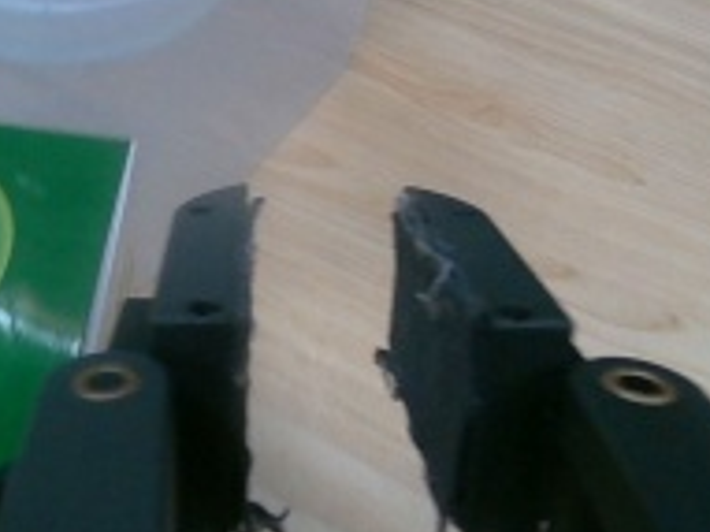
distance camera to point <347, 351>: 0.226m.
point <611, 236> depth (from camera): 0.278m.
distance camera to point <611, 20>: 0.366m.
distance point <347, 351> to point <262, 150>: 0.074m.
